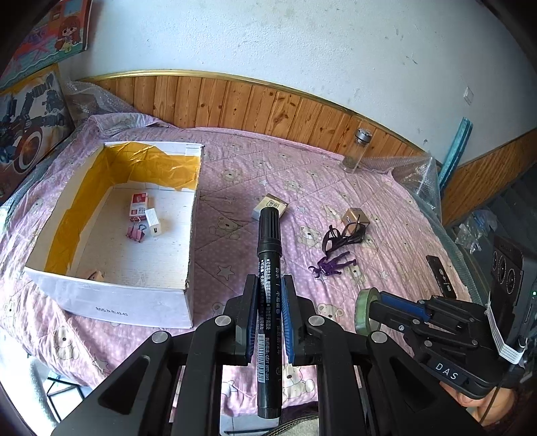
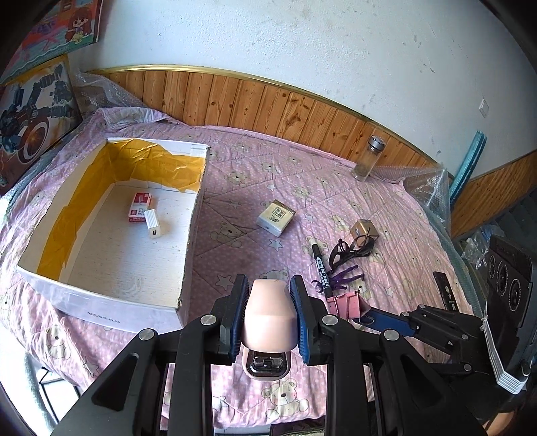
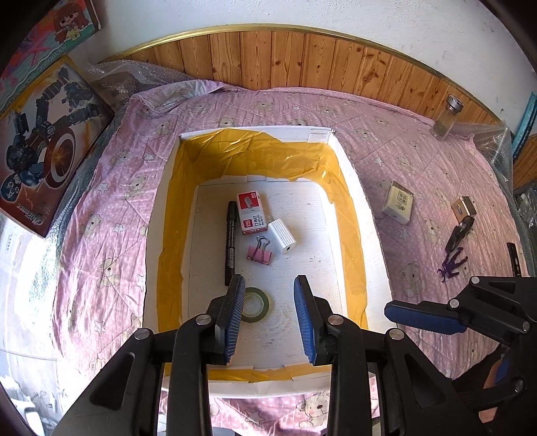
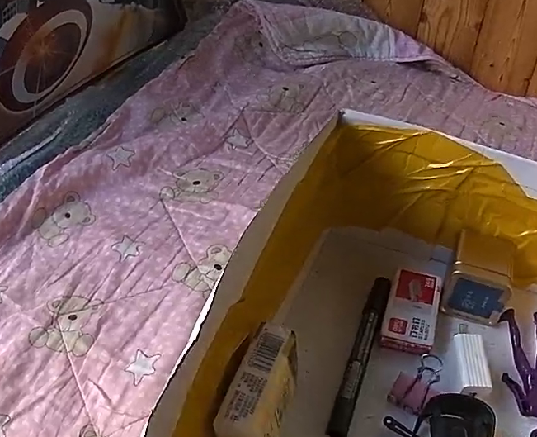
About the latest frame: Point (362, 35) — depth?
approx. 704 millimeters

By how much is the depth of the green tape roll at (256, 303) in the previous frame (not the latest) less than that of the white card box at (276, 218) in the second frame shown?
145 millimeters

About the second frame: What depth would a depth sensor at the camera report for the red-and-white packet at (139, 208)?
approx. 336 millimeters

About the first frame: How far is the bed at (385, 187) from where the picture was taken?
approx. 805 millimeters

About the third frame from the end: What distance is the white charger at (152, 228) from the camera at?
approx. 306 millimeters

